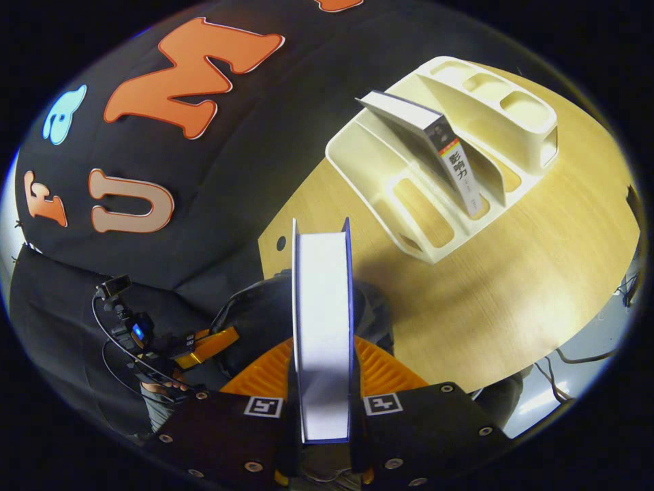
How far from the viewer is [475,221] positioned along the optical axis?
0.301 metres

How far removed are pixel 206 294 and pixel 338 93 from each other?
98.7 cm

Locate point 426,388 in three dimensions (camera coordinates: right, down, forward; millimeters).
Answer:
(43, 67, 66)

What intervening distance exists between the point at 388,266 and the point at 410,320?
127mm

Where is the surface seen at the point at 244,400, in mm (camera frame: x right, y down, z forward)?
(-31, 69, 60)

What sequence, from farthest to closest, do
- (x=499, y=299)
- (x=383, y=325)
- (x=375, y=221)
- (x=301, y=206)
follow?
(x=301, y=206)
(x=375, y=221)
(x=383, y=325)
(x=499, y=299)

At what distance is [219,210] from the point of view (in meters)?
0.662

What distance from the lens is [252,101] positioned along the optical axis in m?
0.389

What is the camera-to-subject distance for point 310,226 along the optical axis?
647mm

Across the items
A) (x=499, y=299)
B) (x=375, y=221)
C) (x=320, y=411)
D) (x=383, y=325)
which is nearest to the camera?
(x=320, y=411)

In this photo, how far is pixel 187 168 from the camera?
47.5cm

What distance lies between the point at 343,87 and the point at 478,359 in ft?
2.383

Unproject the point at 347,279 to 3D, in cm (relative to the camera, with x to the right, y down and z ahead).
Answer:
(1.2, 2.2, 12.7)

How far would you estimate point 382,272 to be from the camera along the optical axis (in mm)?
428

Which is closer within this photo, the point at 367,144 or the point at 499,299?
the point at 499,299

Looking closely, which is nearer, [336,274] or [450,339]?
[336,274]

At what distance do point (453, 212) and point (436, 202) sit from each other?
41 millimetres

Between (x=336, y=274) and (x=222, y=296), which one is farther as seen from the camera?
(x=222, y=296)

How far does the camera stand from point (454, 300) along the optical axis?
1.001ft

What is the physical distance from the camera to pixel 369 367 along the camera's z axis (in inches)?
3.82

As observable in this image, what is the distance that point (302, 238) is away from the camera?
133mm

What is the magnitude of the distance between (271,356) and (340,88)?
2.085 ft

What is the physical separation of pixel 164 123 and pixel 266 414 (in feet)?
1.952
